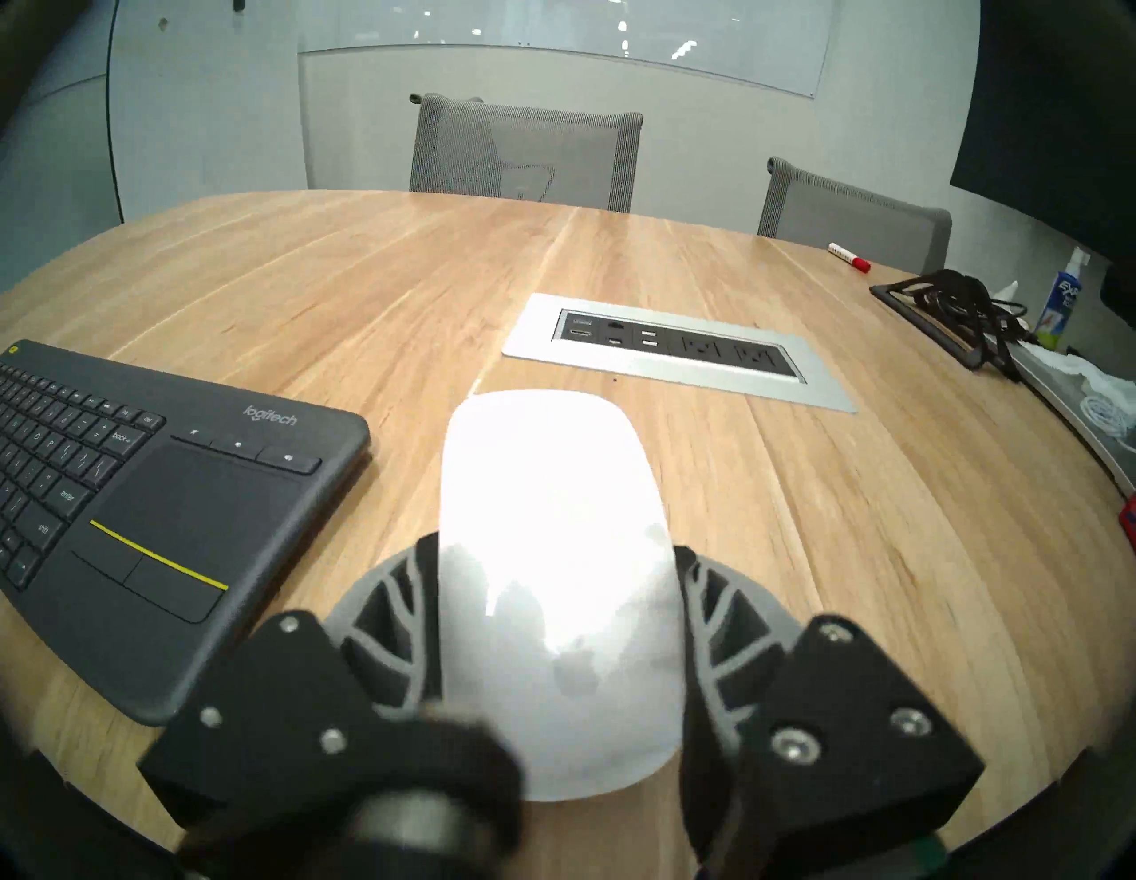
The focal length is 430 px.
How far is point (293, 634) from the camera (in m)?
0.07
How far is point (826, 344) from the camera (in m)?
0.37
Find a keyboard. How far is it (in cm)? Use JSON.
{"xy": [159, 496], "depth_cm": 14.0}
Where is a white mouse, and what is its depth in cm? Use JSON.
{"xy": [558, 582], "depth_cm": 10.3}
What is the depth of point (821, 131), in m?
1.94
